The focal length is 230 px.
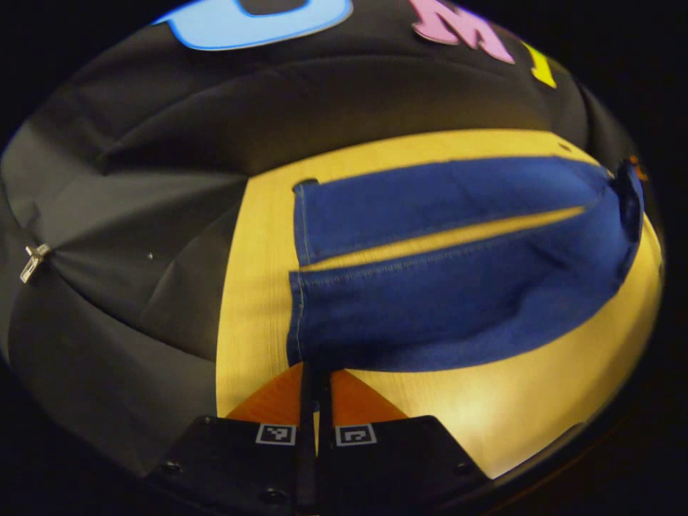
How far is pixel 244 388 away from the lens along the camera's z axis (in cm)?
19.7

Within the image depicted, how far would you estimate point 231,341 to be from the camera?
0.240 meters

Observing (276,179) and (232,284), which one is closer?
(232,284)

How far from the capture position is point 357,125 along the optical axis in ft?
1.421

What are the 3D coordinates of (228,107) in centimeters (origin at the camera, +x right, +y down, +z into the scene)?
(-19.9, -31.8, 29.2)

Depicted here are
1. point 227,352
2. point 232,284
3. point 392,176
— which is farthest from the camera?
point 392,176

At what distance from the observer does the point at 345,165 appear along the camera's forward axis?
18.79 inches

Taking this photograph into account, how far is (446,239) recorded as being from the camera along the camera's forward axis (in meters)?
0.289

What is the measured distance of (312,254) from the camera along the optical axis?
31.3 centimetres

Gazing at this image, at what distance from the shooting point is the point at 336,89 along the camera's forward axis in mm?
322

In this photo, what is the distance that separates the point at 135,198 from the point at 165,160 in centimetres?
12.0

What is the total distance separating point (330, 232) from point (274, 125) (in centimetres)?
29.0

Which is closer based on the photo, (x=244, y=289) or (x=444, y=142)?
(x=244, y=289)

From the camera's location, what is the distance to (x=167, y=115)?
0.794 feet

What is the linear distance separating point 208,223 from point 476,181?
0.633 meters

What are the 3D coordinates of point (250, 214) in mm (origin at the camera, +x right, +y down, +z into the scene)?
(-188, -101, 429)

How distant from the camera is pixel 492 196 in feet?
1.066

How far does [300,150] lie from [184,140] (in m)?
0.266

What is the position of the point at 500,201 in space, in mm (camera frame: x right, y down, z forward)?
(270, -110, 314)

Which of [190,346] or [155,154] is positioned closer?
[155,154]

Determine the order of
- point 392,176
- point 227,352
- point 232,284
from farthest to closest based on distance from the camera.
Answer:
point 392,176 → point 232,284 → point 227,352

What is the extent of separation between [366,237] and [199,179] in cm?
43.0

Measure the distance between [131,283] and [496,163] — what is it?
2.959 ft
